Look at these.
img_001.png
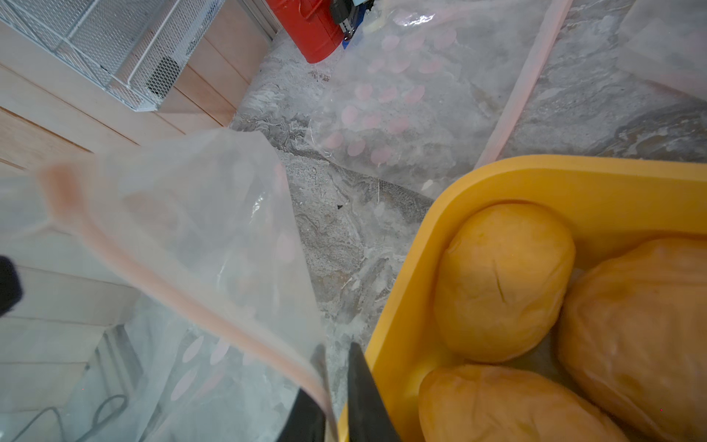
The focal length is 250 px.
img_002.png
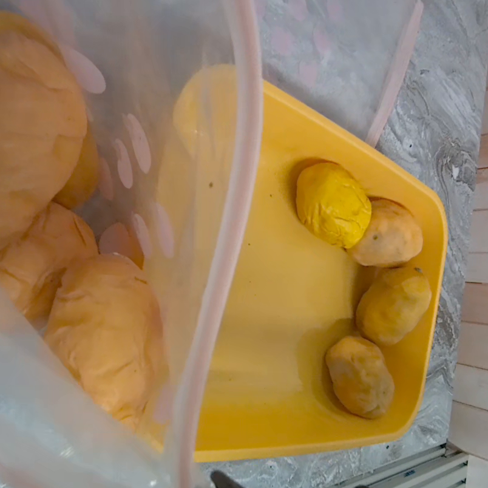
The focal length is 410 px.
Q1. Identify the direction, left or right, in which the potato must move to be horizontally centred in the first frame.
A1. left

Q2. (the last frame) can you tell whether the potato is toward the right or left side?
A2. right

